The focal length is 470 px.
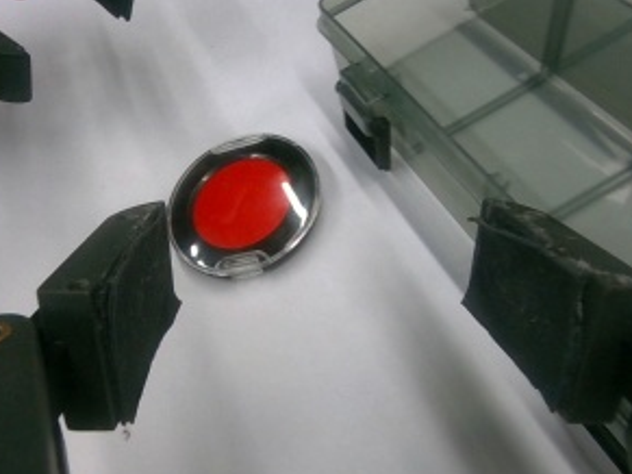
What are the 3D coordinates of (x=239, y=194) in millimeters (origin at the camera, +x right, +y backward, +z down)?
(-29, -179, -16)

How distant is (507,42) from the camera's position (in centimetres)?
19.0

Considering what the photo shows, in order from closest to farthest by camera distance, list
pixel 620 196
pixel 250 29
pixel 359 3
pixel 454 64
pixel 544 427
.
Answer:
pixel 544 427 < pixel 620 196 < pixel 359 3 < pixel 454 64 < pixel 250 29

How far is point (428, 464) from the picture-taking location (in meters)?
0.128

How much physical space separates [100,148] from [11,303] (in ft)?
0.271

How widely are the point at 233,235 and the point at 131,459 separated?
82mm

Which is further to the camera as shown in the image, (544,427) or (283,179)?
(283,179)

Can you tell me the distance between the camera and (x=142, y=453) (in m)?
0.147

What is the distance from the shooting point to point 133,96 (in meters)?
0.239

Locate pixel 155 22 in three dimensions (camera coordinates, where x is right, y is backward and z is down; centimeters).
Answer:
(-9.3, -26.8, -12.3)

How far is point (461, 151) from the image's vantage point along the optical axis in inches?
4.92

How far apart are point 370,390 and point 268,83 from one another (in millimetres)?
144

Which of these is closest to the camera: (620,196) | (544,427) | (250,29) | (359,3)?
(544,427)

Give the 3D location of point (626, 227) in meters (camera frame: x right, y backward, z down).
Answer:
(0.092, -0.144, -0.003)

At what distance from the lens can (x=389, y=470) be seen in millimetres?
129

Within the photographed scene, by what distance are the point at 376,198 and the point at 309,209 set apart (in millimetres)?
25

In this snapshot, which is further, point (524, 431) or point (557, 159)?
point (557, 159)

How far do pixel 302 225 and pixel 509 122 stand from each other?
0.082 meters

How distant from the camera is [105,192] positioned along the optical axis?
21.0 centimetres

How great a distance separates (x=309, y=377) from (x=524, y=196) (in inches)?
3.56

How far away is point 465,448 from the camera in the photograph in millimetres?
127

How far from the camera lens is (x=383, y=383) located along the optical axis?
140 mm
